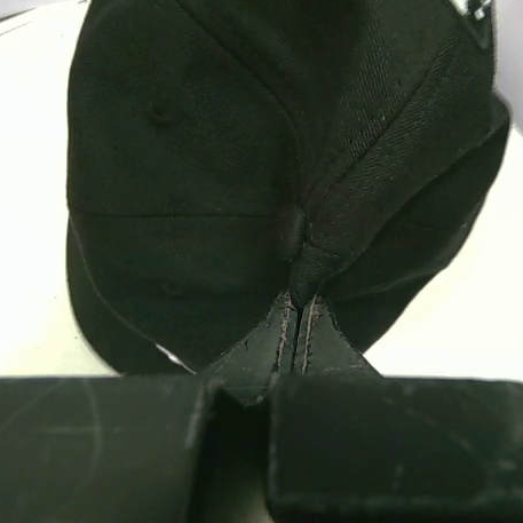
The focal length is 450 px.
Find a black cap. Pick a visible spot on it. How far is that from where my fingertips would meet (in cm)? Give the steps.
Where the fingertips would meet: at (305, 303), depth ≈ 14.9 cm
Black cap: at (280, 133), depth ≈ 14.3 cm
Forward = object depth − fingertip depth = 14.3 − 14.9 = -0.6 cm
Right of the fingertips ≈ -0.8 cm
Down from the fingertips ≈ -5.5 cm
Straight-line distance = √(forward² + right² + down²) = √((-0.6)² + (-0.8)² + (-5.5)²) = 5.6 cm
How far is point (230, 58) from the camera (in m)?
0.140
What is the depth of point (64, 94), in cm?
38.4
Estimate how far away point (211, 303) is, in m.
0.172
